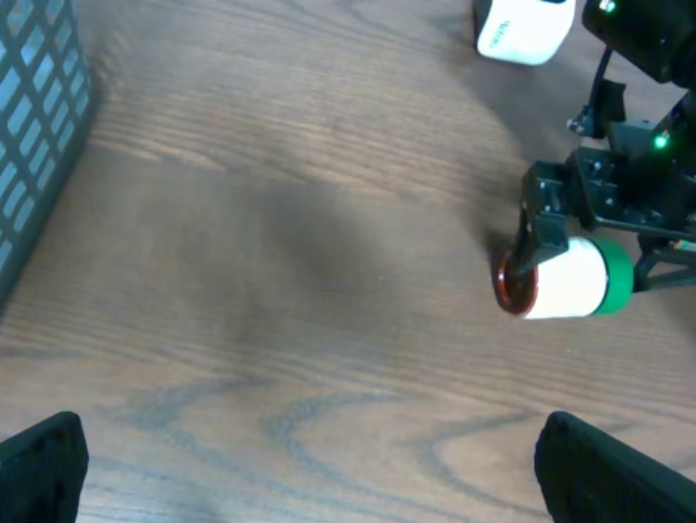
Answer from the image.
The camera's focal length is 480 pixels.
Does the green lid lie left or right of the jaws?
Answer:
right
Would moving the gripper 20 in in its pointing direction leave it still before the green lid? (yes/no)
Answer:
No.
